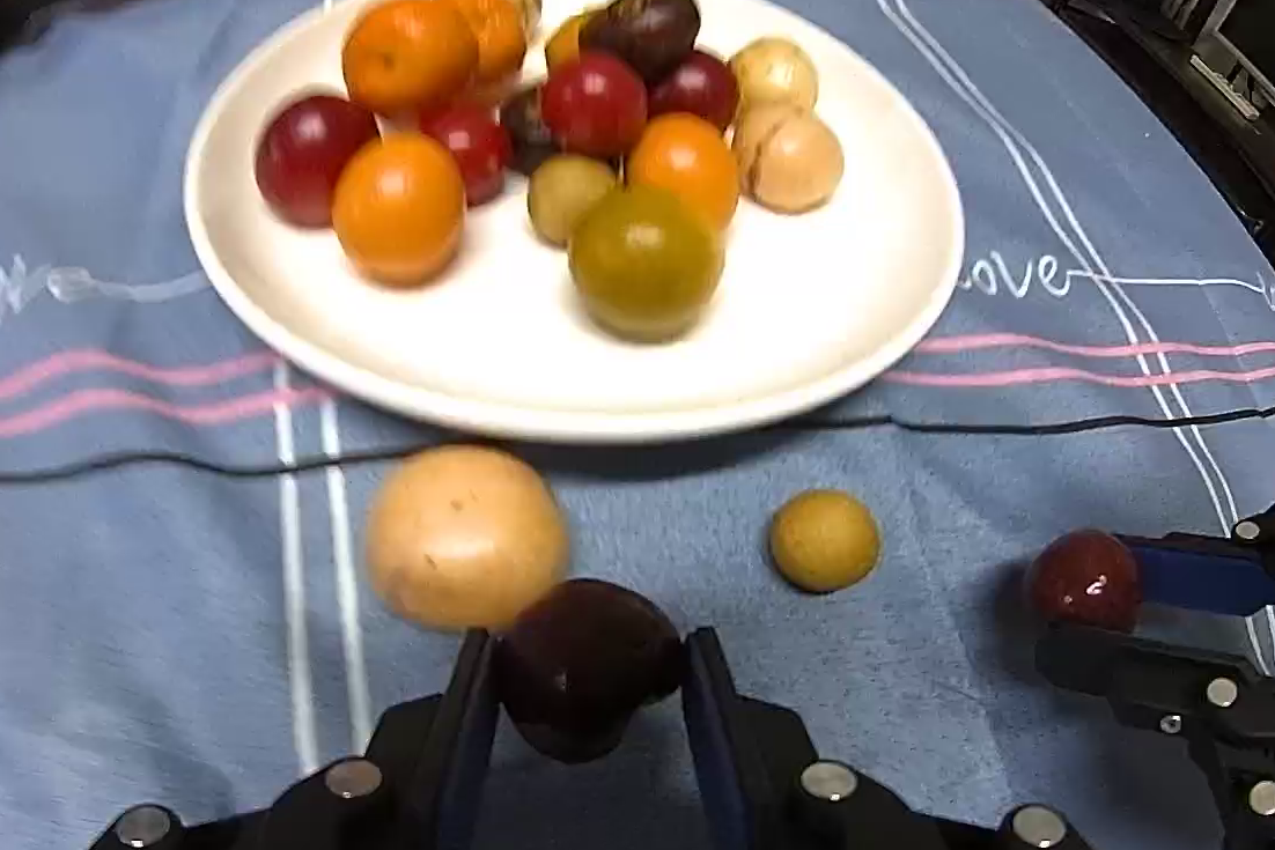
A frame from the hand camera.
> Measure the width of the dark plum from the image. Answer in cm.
3.1 cm
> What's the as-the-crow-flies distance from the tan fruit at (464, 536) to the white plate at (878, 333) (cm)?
12.0 cm
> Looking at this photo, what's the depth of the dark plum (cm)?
11.0 cm
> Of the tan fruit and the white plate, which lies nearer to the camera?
the tan fruit
